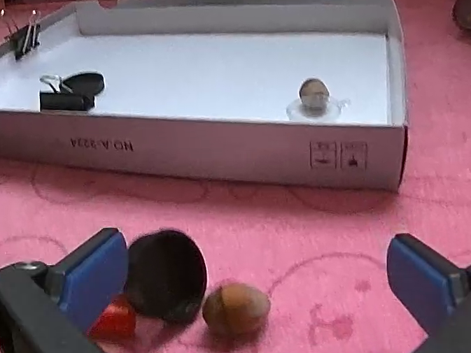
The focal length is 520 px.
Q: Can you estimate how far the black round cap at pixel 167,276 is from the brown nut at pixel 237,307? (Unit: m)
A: 0.027 m
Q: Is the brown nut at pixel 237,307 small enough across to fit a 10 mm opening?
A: no
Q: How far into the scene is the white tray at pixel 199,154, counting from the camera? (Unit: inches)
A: 10.0 in
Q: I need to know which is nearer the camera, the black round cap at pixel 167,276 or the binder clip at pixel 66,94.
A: the black round cap
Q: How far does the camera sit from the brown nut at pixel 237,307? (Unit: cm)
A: 16.8 cm
